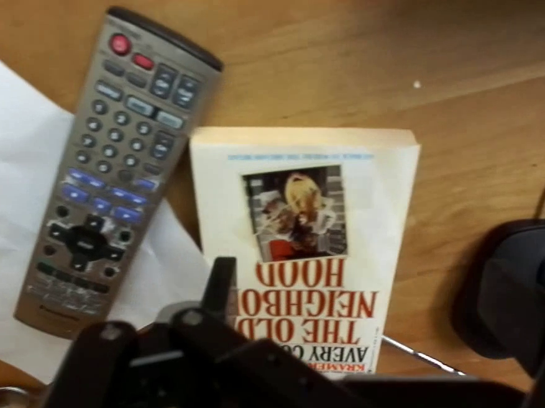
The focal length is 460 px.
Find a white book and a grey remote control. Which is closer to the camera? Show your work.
White book: pixel (305, 188), depth ≈ 22.1 cm
Grey remote control: pixel (153, 72), depth ≈ 19.1 cm
Compare the depths: 19.1 < 22.1
Answer: grey remote control
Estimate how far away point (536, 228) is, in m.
0.239
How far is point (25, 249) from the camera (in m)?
0.271
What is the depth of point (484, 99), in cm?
20.9
